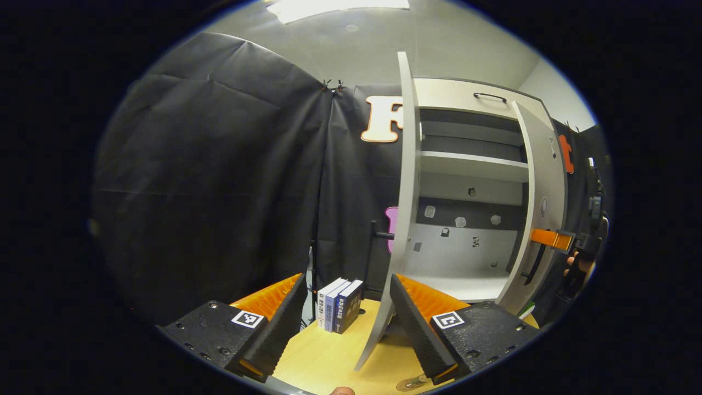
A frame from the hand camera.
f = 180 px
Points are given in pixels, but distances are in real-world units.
| measured distance the spot at pixel (x=247, y=300) to the spot at pixel (x=481, y=228) | 0.734m. |
| more remote of the spot at pixel (x=247, y=300) and the spot at pixel (x=360, y=144) | The spot at pixel (x=360, y=144). |
| depth at the spot at pixel (x=327, y=94) | 0.799m. |
| estimated 3D distance, the spot at pixel (x=294, y=242) to the spot at pixel (x=460, y=169) | 0.705m. |
| the spot at pixel (x=460, y=169) z distance from camera | 0.487m. |
